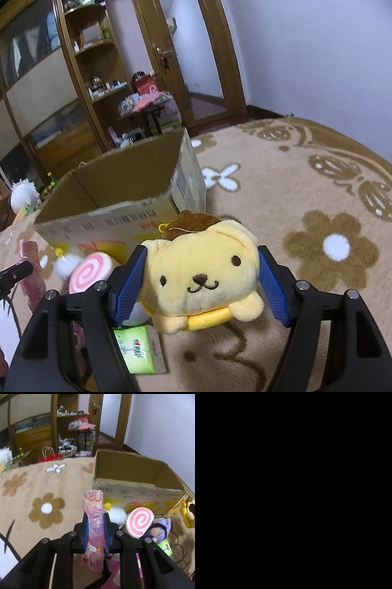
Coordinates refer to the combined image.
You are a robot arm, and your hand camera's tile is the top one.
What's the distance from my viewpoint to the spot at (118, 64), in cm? The spot at (118, 64) sits about 118.8 centimeters away.
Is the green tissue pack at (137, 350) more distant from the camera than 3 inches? yes
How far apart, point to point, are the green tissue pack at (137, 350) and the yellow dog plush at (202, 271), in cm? Estimated: 12.4 centimeters.
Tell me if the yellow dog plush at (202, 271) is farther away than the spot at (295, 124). no
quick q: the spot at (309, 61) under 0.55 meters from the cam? no
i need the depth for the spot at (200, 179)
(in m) Its depth is about 0.280 meters.
